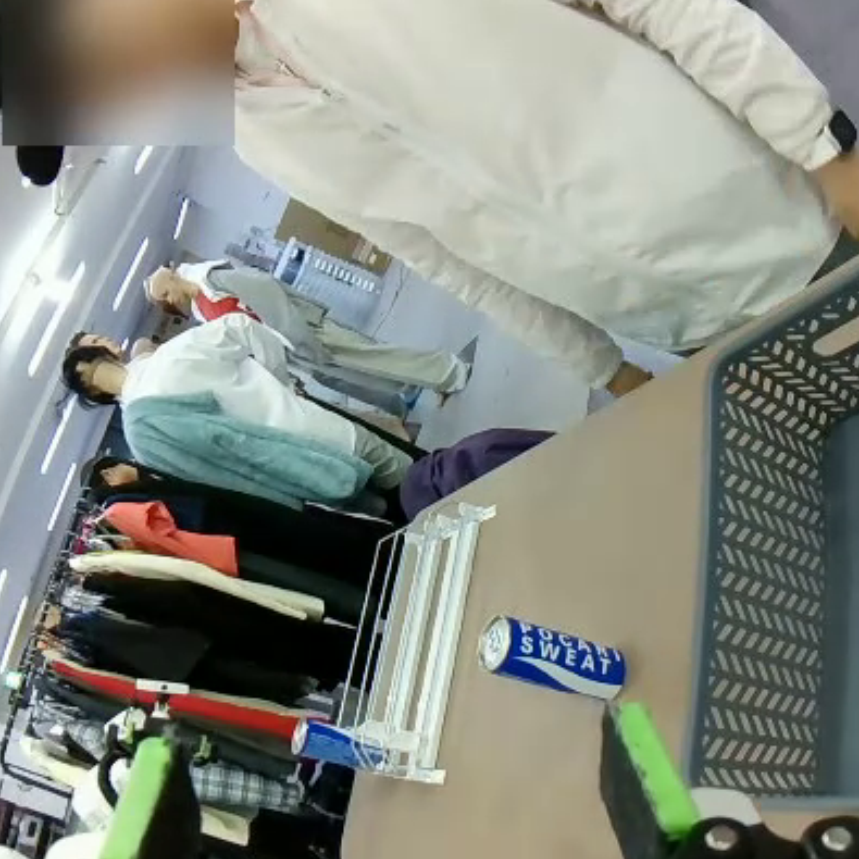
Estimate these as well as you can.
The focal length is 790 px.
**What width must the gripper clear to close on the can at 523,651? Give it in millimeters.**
~50 millimeters

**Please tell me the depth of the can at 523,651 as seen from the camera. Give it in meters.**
~0.649 meters

